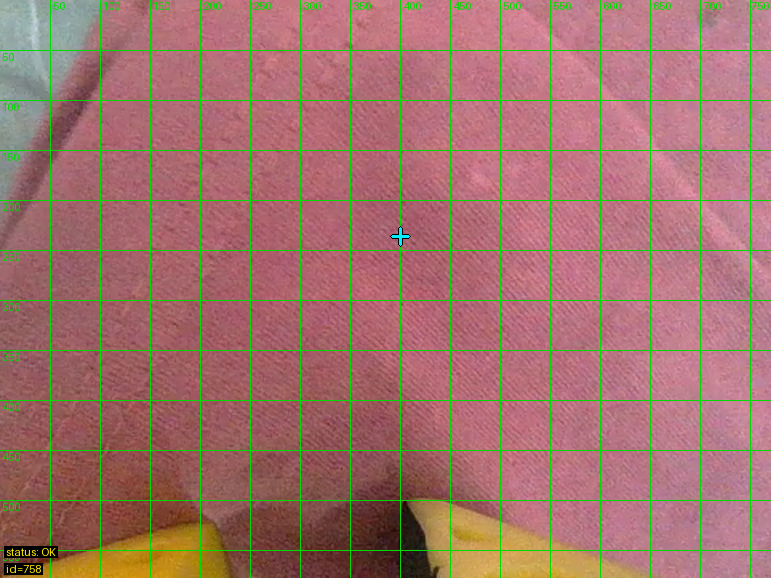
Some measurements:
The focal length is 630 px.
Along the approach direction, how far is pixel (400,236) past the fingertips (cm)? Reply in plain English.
Still 1.7cm.
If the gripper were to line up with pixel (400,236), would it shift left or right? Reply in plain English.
Should be right.
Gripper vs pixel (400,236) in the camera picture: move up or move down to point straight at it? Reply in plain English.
Up.
